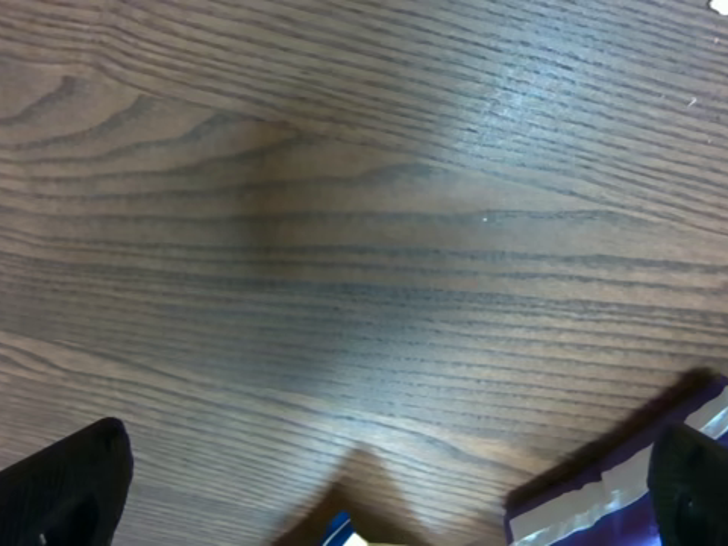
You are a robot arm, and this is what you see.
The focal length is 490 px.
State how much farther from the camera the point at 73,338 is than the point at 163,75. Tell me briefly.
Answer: The point at 73,338 sits 3.9 centimetres further back.
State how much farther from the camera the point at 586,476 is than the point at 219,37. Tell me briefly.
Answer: The point at 586,476 sits 4.0 centimetres further back.
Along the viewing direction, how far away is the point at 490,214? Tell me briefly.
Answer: Maybe 20.4 centimetres.
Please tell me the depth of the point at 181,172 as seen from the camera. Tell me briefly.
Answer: Approximately 20.8 centimetres.
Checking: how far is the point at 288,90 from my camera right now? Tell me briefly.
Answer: It's roughly 19.5 centimetres from the lens.
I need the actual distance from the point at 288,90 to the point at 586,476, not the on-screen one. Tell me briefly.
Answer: It comes to 22.0 centimetres.
